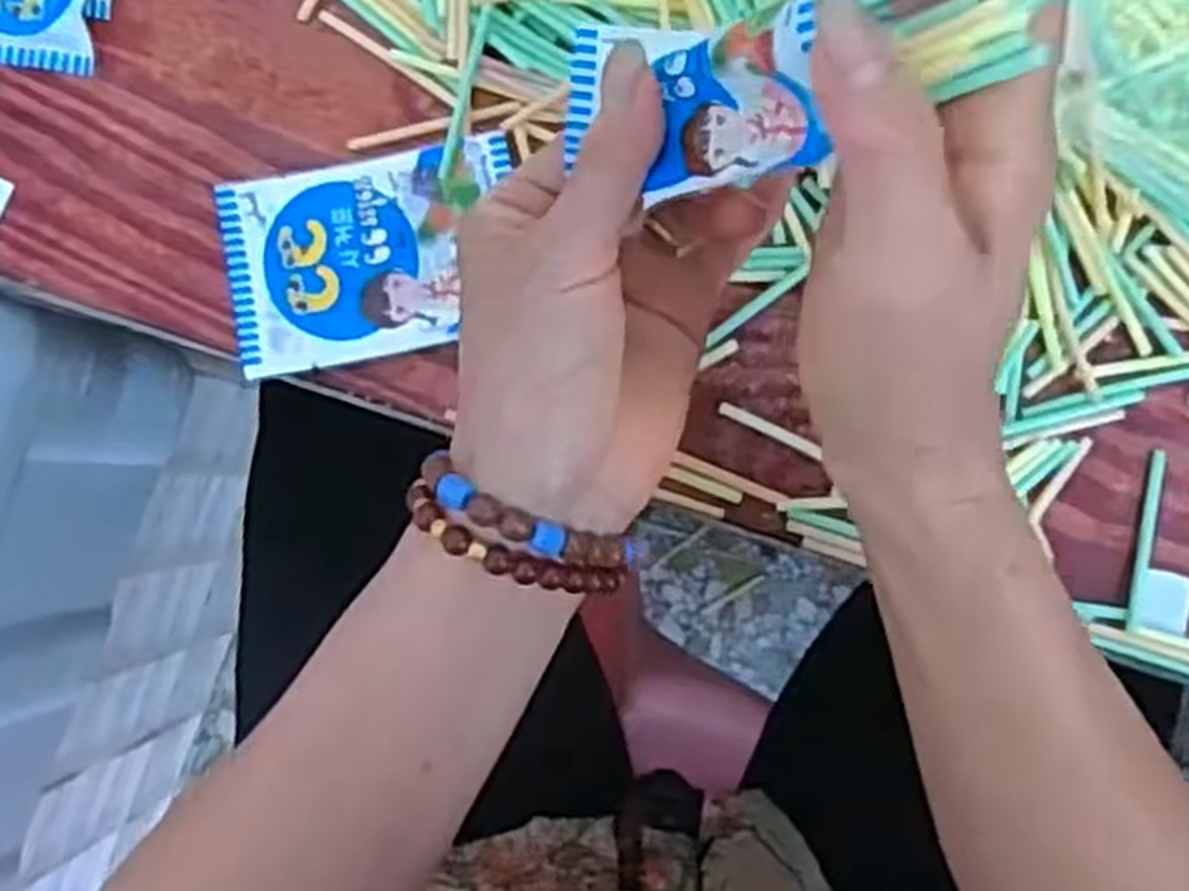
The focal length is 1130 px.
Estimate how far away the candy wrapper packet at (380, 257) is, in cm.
39.7
